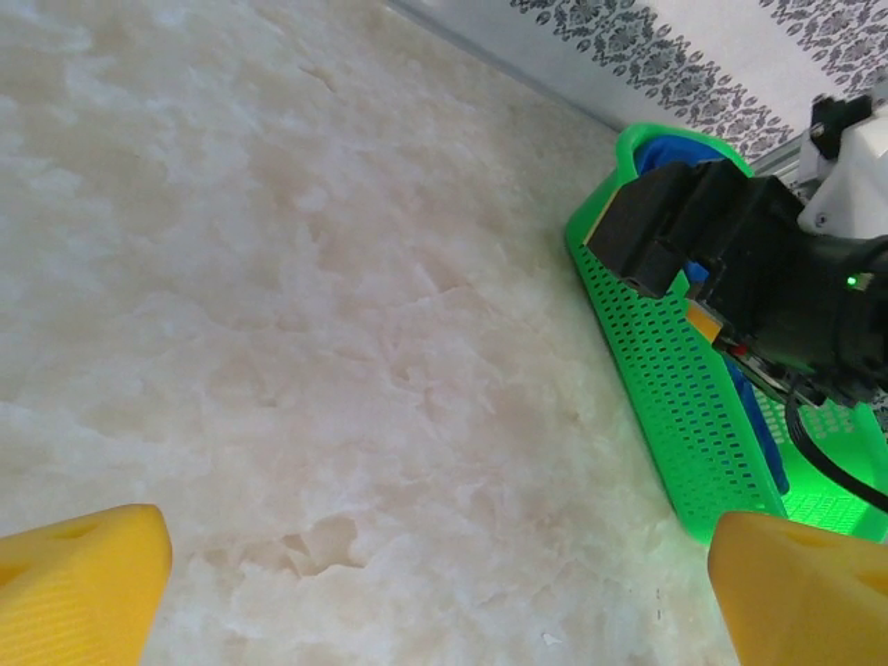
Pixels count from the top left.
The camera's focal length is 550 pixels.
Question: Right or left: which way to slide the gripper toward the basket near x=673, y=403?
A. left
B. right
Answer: B

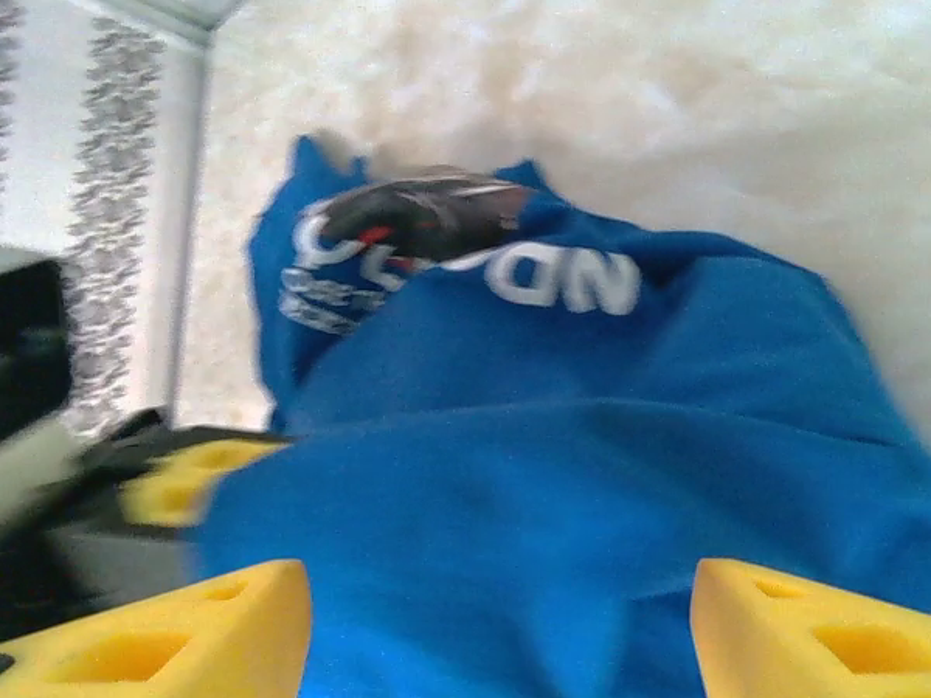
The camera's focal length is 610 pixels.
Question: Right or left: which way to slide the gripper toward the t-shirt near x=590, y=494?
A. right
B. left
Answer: A

